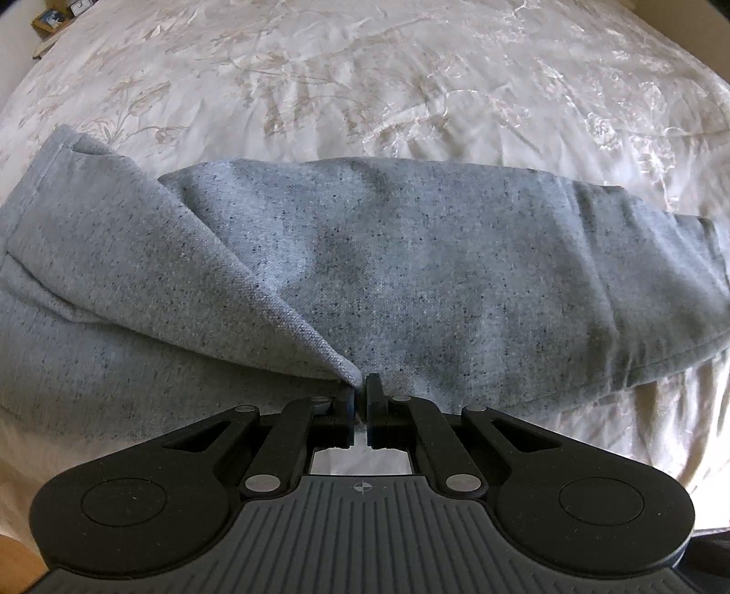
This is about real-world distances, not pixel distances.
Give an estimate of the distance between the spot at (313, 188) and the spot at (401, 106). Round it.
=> Roughly 13 centimetres.
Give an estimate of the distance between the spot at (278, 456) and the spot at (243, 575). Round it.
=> Roughly 3 centimetres.
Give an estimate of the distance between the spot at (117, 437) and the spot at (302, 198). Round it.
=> Roughly 20 centimetres.
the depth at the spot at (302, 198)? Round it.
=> 20 centimetres or so.
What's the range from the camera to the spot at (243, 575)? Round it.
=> Somewhere near 4 centimetres.
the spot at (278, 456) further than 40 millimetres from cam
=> Yes
